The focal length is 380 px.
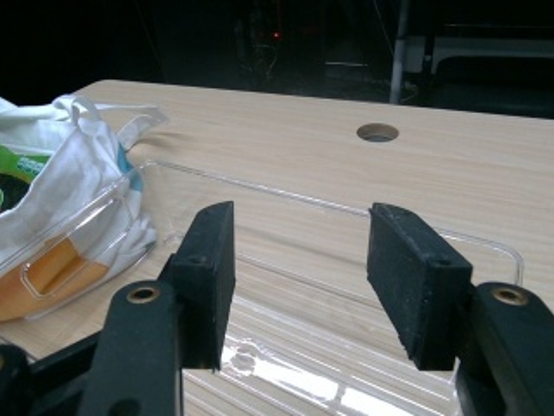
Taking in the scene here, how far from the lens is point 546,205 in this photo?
1.083 feet

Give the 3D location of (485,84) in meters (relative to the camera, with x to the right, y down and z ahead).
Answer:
(0.547, -0.325, 0.992)

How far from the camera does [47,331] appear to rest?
267 millimetres

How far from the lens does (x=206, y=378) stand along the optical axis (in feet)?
0.758

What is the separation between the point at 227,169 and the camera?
16.55 inches

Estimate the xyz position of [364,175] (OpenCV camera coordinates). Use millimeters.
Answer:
(89, -33, 388)

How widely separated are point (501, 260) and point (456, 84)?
96.4cm

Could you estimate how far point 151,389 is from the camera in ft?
0.160

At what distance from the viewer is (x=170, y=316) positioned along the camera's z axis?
63 millimetres

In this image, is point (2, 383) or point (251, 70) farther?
point (251, 70)

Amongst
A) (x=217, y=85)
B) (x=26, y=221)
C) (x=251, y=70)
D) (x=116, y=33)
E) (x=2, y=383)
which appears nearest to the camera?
(x=2, y=383)

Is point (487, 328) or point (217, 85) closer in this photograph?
point (487, 328)

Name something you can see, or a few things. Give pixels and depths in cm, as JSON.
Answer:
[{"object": "empty tray", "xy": [298, 300], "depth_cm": 27.2}]

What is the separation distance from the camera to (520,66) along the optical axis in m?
1.046

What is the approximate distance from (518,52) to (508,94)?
0.995 ft

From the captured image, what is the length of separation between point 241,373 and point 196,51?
157.2 centimetres

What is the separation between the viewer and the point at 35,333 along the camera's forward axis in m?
0.267
